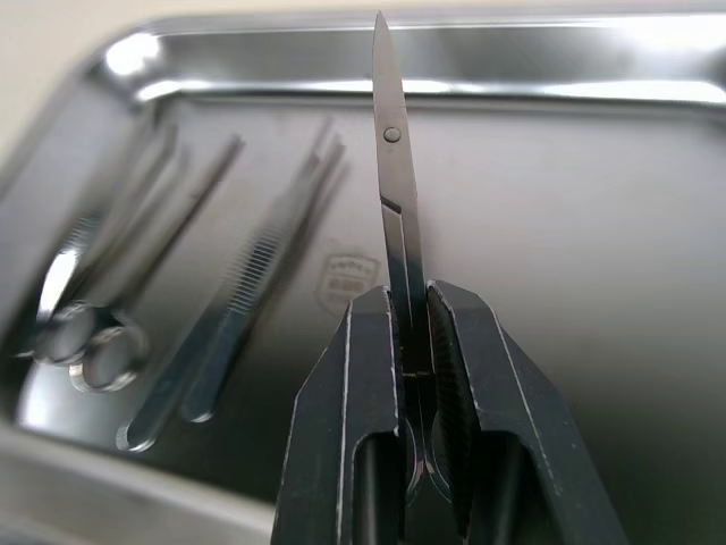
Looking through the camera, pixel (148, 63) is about 20.8 centimetres away.
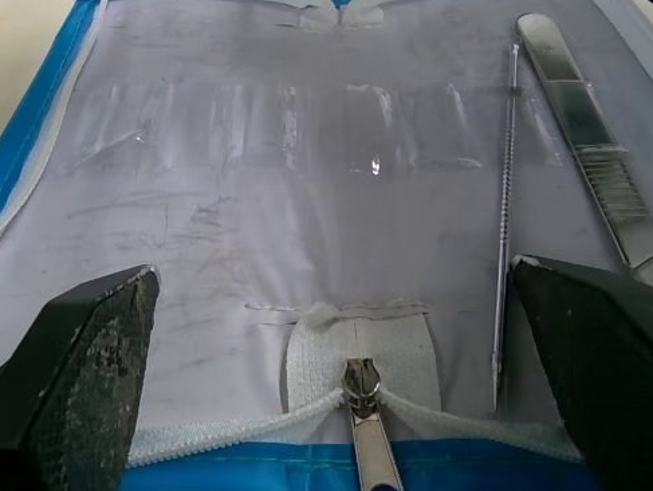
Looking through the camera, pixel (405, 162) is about 12.7 centimetres away.
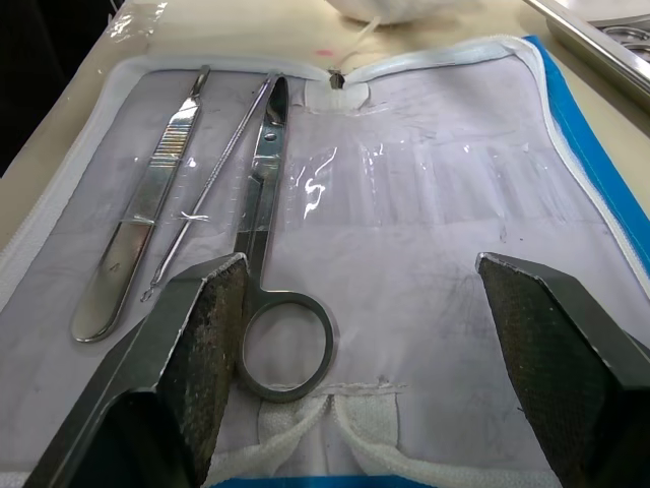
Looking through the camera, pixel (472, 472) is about 6.5 centimetres away.
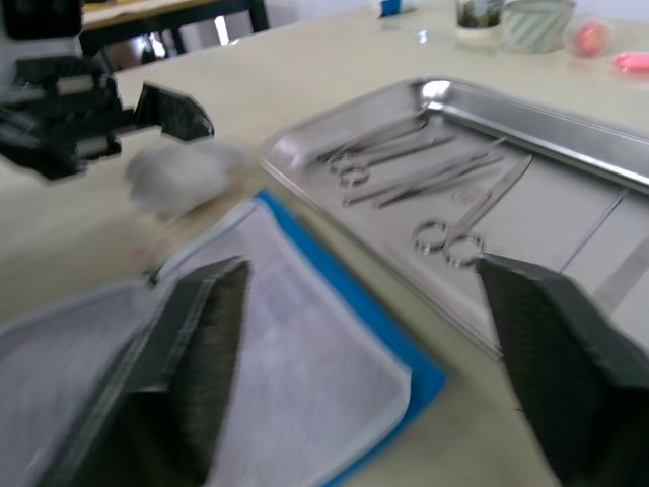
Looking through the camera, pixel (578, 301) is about 6.9 centimetres away.
